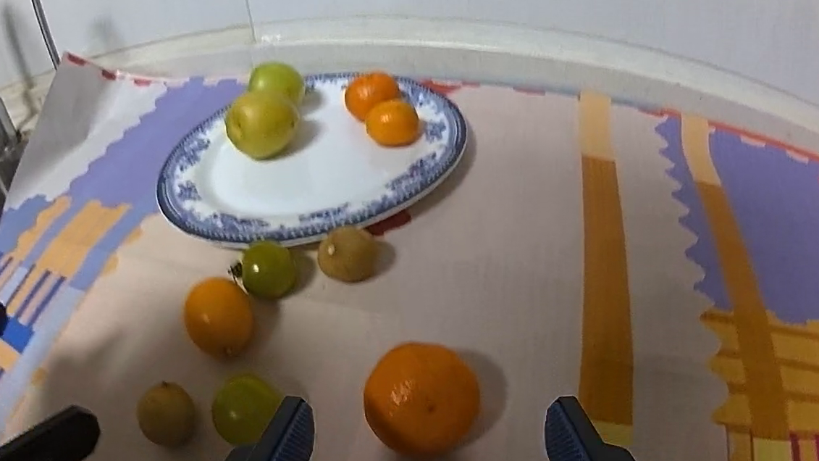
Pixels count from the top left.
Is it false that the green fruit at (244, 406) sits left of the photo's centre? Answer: No.
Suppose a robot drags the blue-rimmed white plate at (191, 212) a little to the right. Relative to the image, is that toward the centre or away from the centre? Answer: Toward the centre.
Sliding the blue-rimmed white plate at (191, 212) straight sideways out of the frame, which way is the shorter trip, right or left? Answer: Left.
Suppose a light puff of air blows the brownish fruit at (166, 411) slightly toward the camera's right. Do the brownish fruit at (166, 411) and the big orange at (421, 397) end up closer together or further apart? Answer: Closer together.
